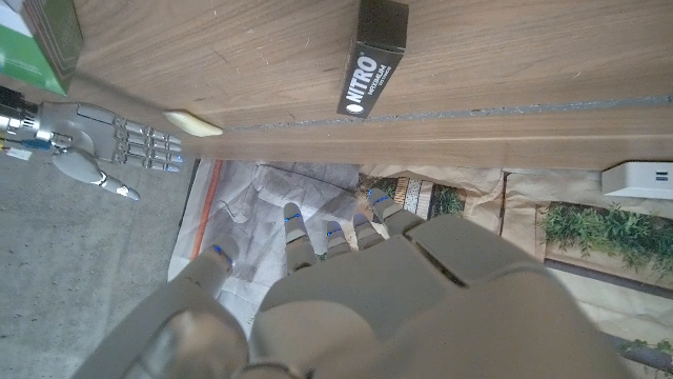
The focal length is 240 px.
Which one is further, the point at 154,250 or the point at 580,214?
the point at 154,250

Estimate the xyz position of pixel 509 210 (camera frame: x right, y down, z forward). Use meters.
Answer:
(0.392, 0.030, 0.517)

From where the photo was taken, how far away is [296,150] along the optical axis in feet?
2.16

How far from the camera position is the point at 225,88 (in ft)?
1.28

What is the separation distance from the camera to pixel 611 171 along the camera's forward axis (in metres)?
0.44

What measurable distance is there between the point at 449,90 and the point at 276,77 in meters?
0.23

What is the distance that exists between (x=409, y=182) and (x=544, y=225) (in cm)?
28.1

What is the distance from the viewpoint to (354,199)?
2.178 feet

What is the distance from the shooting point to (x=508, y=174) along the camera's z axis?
539 mm

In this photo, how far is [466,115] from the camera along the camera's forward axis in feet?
1.15

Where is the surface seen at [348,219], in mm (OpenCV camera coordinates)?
(48, 63, 655)

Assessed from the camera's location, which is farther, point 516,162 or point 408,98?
point 516,162

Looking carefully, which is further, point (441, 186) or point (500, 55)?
point (441, 186)

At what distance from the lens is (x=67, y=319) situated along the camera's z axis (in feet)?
2.58

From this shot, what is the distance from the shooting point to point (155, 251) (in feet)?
3.20

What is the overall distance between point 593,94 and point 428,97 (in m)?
0.17

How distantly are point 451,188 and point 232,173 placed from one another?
773 mm
